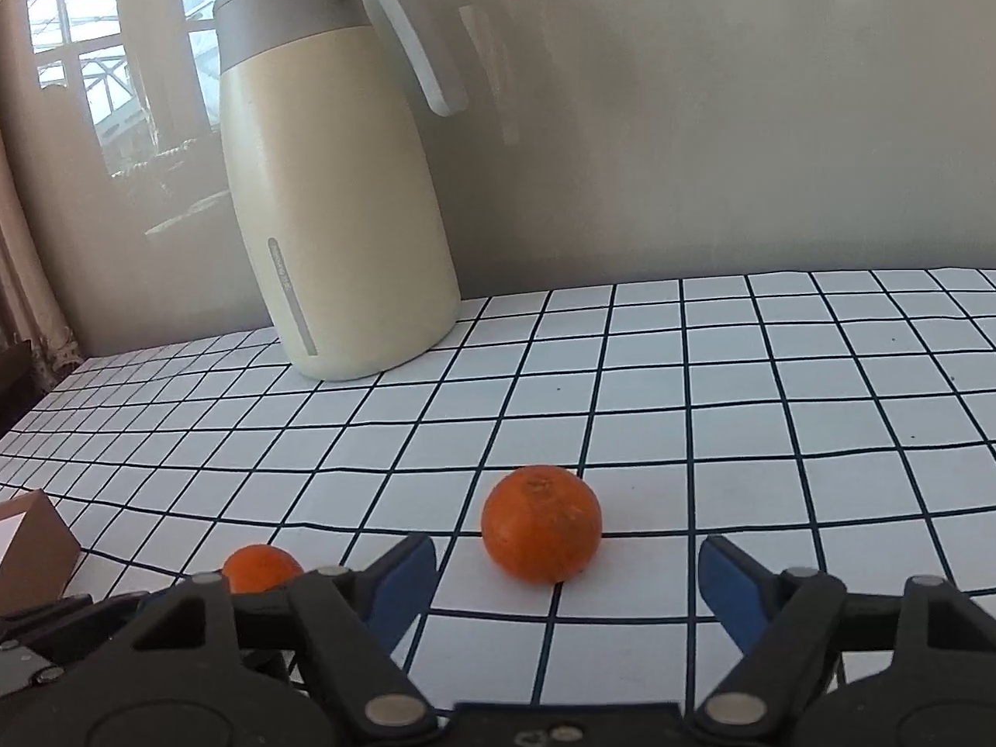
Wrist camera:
grip width for the brownish round fruit located at <541, 517>: 4.1cm
distance the cream thermos jug located at <330, 180> to the brownish round fruit located at <541, 517>: 23.0cm
depth of the cream thermos jug located at <330, 180>: 28.8cm
depth reading for the brownish round fruit located at <541, 517>: 18.4cm
